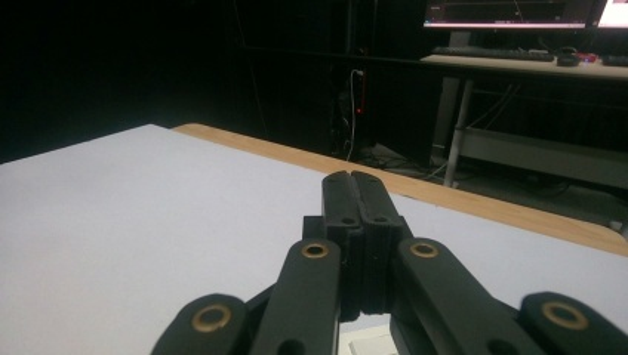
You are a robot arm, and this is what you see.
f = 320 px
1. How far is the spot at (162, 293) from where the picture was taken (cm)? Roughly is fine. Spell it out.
Twenty-seven centimetres
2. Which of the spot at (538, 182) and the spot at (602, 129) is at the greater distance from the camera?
The spot at (538, 182)
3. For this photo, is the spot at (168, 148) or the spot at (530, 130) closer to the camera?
The spot at (168, 148)
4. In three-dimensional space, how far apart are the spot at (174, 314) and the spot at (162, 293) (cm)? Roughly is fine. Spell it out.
Three centimetres
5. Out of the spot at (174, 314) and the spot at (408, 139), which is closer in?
The spot at (174, 314)
